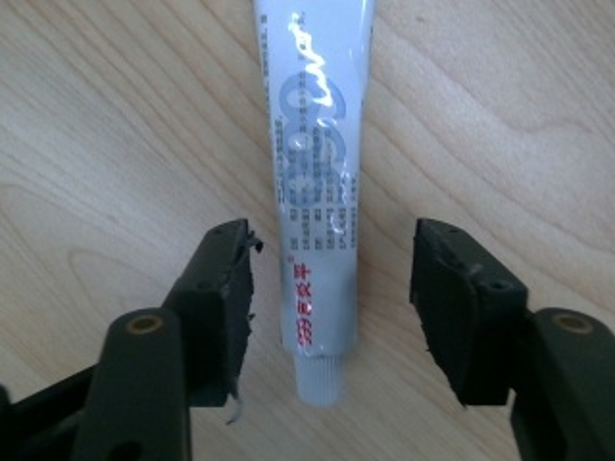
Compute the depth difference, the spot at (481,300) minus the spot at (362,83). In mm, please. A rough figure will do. -30
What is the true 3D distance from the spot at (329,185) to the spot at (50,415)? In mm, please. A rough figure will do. 70
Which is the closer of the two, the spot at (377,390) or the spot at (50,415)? spot at (50,415)
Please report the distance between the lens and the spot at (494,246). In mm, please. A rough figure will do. 119
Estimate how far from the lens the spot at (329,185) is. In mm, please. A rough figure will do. 101
